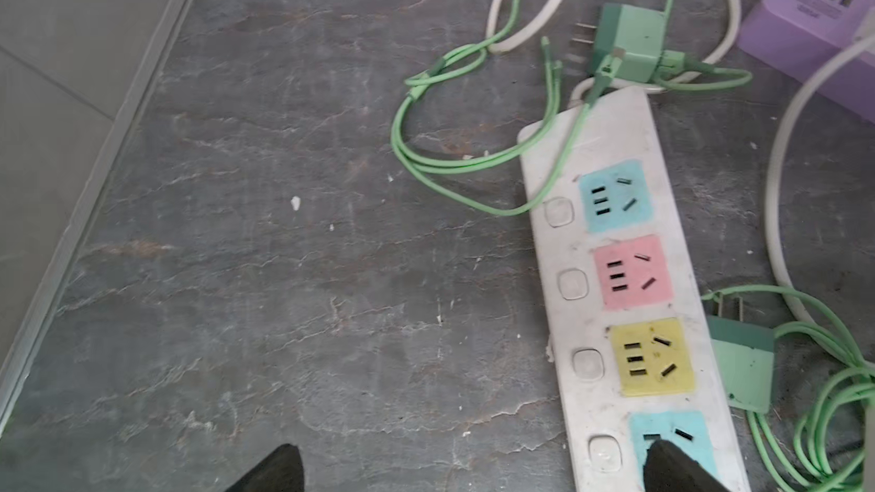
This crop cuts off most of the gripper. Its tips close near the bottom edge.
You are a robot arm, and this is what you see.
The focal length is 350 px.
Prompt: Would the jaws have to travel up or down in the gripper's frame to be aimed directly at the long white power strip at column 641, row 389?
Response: down

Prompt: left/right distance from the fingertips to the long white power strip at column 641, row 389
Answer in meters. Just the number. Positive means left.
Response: -0.088

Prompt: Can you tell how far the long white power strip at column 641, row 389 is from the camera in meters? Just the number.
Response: 0.183

